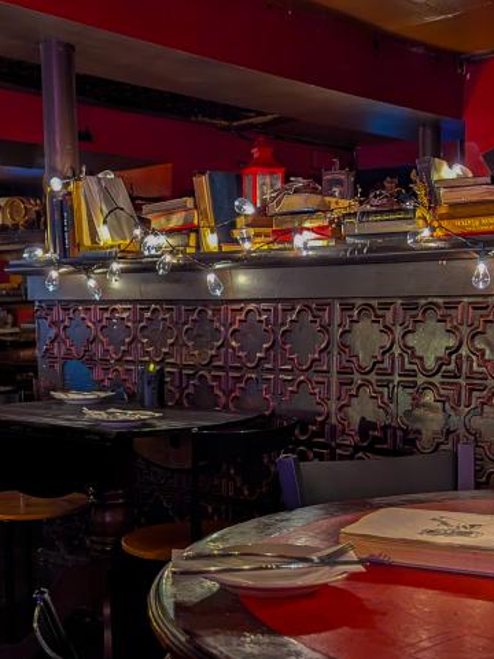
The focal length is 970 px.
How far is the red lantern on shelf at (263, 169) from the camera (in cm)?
398.2
